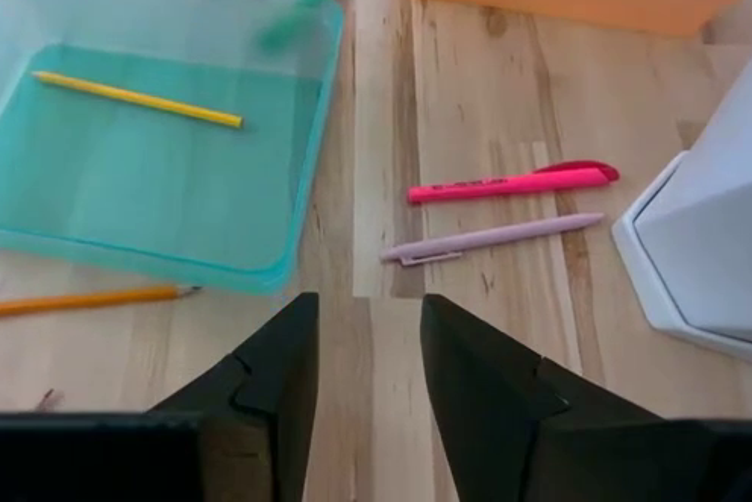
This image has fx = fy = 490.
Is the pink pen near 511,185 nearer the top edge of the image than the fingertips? Yes.
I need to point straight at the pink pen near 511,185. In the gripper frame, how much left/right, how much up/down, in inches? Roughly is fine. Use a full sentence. To center the pink pen near 511,185 on the tool axis, the gripper moves 4 inches to the right and 1 inch down.
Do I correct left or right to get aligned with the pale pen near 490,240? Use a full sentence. To bring the tool in line with the pale pen near 490,240, nudge it right.
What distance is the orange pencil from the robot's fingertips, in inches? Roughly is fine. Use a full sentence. From the fingertips, the distance to the orange pencil comes to 11 inches.
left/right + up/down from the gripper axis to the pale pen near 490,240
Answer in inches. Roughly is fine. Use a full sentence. The in-plane displacement from the gripper axis to the pale pen near 490,240 amounts to 3 inches to the right and 2 inches down.
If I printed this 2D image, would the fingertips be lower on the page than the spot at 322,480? No.
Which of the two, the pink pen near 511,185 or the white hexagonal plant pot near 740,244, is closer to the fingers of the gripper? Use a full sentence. For the pink pen near 511,185 versus the white hexagonal plant pot, the item nearer the tool tip is the white hexagonal plant pot.
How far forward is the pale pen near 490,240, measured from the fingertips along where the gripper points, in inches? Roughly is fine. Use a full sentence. Counting only the direction the gripper points, the pale pen near 490,240 is ahead of the jaw tips by 8 inches.
